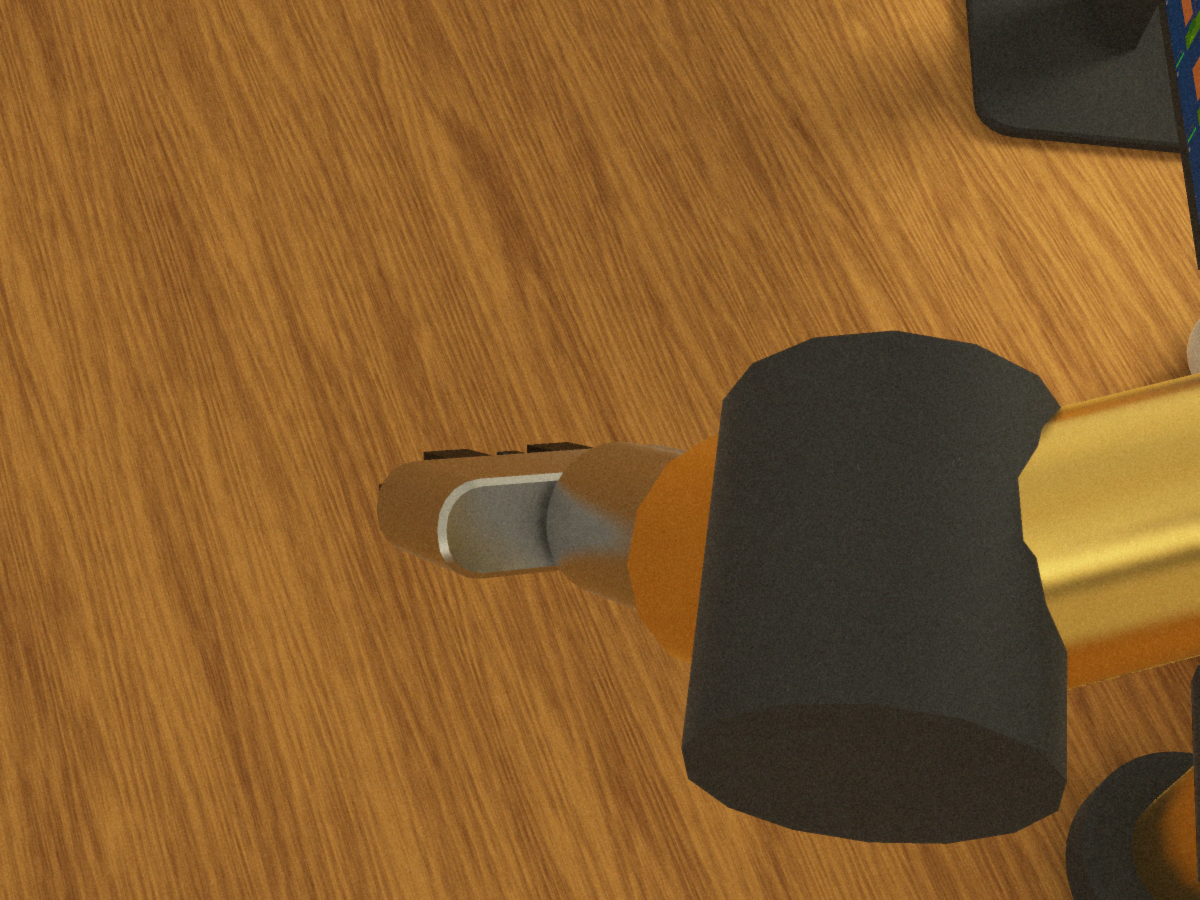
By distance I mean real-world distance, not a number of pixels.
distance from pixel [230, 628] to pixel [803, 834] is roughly 330 millimeters
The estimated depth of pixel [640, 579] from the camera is 484 millimeters.
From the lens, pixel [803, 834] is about 941 millimeters away.
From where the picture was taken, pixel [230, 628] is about 970 millimeters away.
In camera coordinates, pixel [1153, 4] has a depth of 1194 millimeters.
